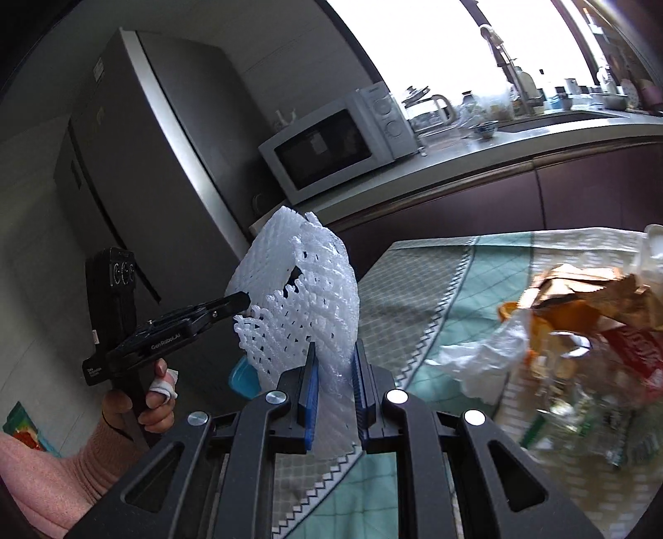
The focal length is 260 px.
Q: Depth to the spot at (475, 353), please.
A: I'd say 15.6 cm.
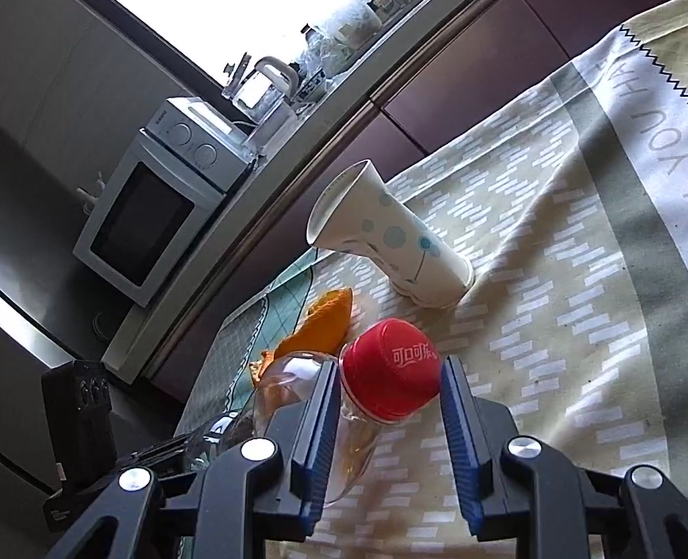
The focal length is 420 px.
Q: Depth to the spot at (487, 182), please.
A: I'd say 25.5 cm.
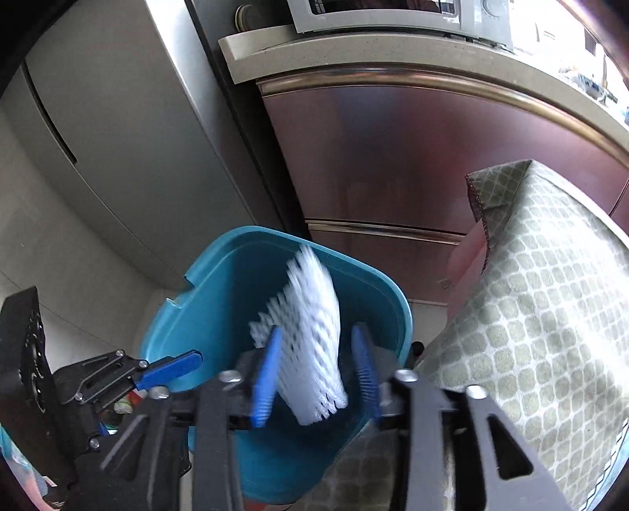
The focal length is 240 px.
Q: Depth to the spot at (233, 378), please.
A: I'd say 7.6 cm.
